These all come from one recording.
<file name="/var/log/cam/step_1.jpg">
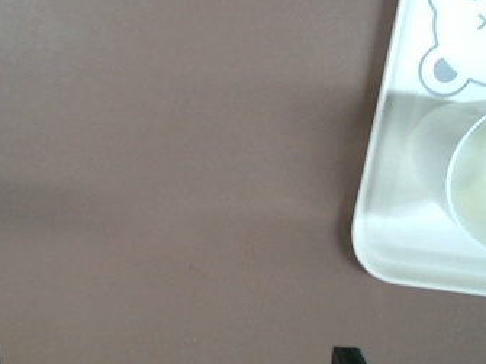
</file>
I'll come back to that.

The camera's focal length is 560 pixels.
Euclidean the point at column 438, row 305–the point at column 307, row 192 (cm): 11.7
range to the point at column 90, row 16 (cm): 32.0
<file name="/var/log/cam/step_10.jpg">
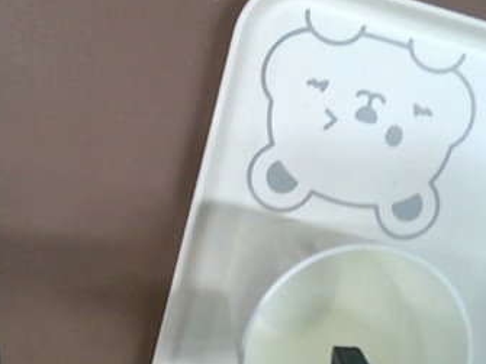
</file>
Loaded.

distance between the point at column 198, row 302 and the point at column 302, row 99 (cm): 10.2
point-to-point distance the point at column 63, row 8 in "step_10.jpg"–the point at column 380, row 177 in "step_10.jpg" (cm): 16.0
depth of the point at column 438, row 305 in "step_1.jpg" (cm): 37.7
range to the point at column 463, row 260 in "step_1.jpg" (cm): 36.2
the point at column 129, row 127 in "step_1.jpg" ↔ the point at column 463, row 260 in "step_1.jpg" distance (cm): 22.3
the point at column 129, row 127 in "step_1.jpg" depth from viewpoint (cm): 33.7
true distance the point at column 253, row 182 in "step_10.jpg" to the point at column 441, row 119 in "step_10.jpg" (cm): 9.3
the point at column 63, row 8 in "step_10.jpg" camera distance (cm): 23.0
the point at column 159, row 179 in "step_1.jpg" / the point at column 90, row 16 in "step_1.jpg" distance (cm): 10.5
